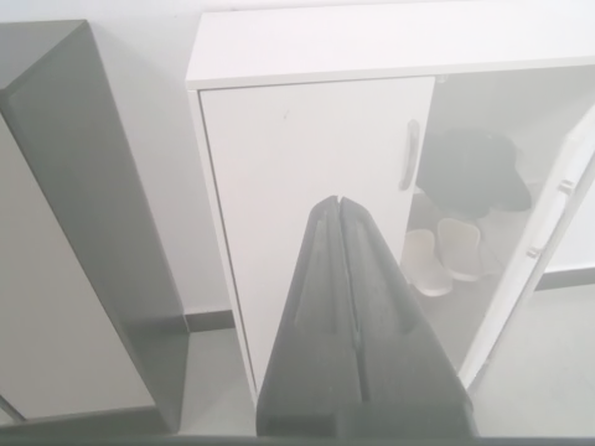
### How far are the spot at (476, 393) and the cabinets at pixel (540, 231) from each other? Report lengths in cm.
Around 44.4 cm

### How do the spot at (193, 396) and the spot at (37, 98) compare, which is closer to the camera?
The spot at (37, 98)

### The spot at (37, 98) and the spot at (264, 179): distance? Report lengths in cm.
Around 24.5 cm

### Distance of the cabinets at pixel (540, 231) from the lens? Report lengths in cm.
Around 56.0 cm

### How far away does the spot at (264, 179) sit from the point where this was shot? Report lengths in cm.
Around 44.2 cm

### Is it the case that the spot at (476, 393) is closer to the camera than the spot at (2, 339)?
Nope

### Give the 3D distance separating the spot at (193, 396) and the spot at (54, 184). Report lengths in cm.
Around 59.4 cm

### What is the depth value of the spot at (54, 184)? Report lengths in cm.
Around 43.5 cm

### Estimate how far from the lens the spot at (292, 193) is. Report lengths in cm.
Around 45.9 cm

